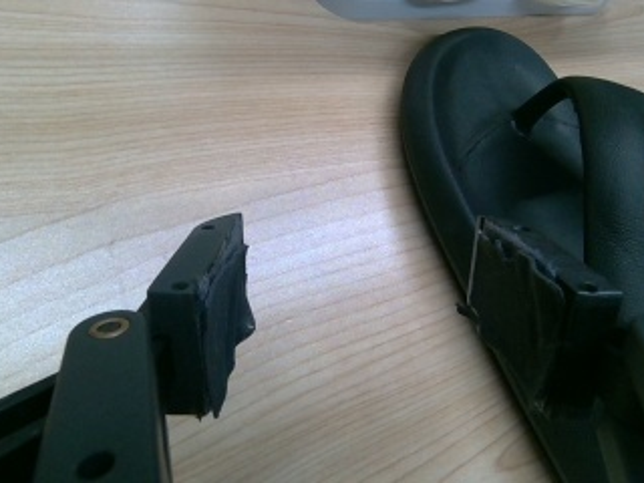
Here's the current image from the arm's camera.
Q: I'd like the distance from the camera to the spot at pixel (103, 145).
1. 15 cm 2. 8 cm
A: 1
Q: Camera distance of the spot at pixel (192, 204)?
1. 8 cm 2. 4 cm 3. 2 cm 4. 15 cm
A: 4
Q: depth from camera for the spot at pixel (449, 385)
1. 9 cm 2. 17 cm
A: 2
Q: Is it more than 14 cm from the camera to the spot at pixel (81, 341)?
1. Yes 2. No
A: 2
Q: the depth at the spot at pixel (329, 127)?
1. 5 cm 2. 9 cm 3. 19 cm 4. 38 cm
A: 3
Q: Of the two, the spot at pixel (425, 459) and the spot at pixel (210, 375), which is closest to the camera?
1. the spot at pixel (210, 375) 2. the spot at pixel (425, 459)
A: 1
